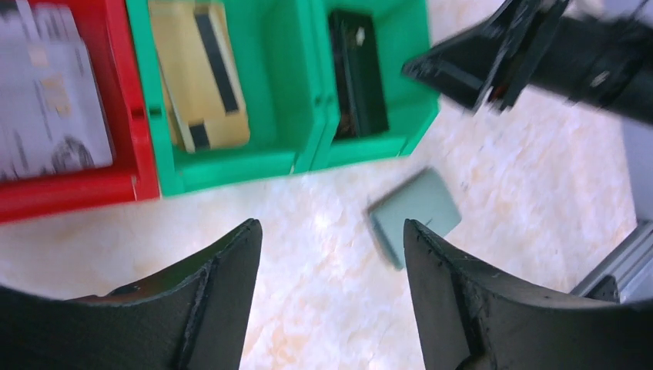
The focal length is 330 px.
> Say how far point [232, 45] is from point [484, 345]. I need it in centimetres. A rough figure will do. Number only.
30
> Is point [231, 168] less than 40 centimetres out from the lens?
yes
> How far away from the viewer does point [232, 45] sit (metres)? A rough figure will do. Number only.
0.30
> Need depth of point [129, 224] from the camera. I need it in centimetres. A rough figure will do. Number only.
26
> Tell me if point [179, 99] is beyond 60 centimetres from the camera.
no
